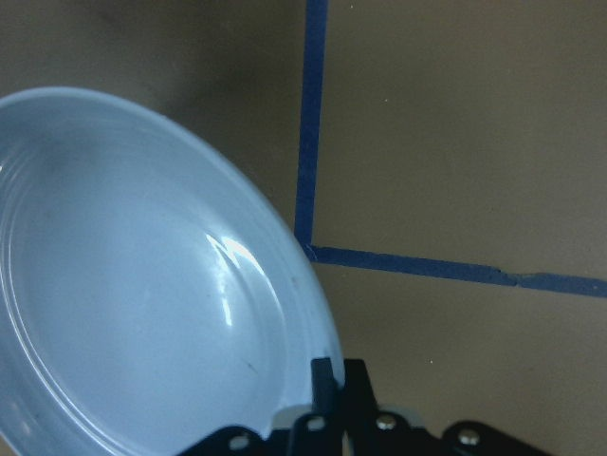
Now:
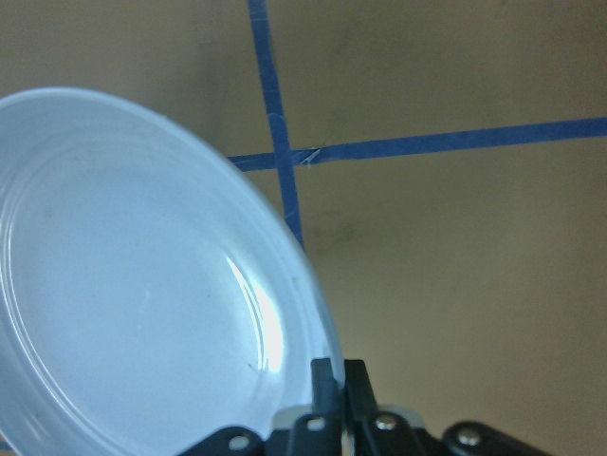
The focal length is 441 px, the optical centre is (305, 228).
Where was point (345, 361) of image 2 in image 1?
on the gripper
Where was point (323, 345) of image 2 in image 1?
moved
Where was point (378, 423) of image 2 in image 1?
on the gripper
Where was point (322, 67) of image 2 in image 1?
out of view
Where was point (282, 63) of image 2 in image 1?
out of view
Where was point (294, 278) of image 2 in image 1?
moved
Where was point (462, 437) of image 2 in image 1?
on the gripper
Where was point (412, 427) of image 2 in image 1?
on the gripper
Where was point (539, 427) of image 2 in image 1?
out of view
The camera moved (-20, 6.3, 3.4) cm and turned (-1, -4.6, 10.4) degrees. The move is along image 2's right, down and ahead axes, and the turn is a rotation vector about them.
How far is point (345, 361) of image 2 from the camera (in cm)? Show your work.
Same point in image 1: it moves with the camera, so can't triangulate
Estimated depth ≈ 15.4 cm
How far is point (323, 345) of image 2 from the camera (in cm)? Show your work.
Same point in image 1: it moved, so can't triangulate
Estimated depth ≈ 16.1 cm
